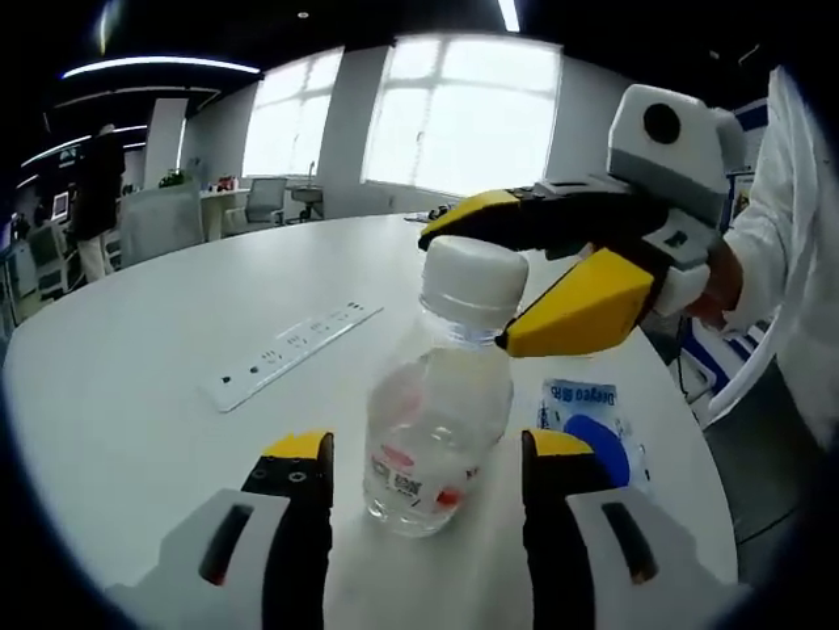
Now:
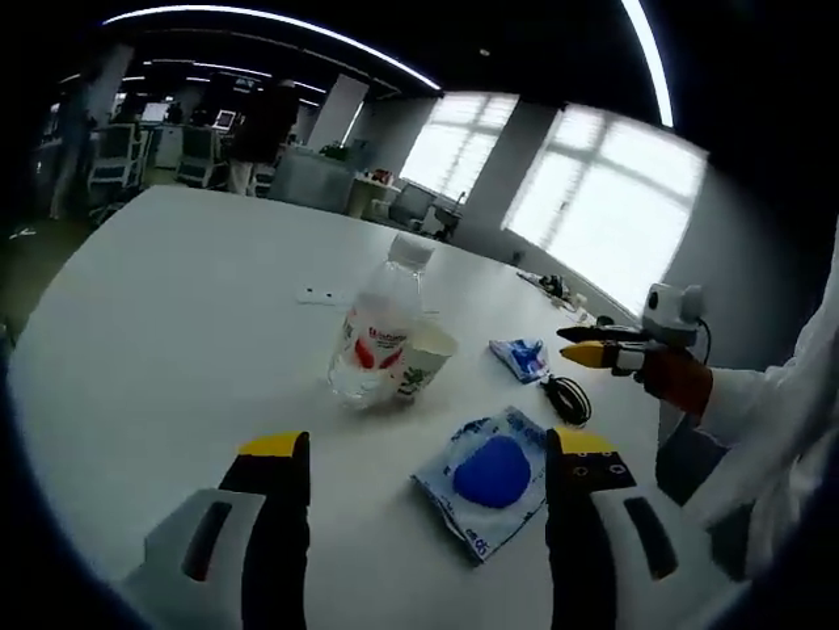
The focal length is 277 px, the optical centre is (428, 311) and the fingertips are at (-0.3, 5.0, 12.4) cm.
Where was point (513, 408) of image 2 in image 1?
[552, 380]
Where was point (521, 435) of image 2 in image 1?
[573, 402]
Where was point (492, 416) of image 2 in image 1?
[537, 399]
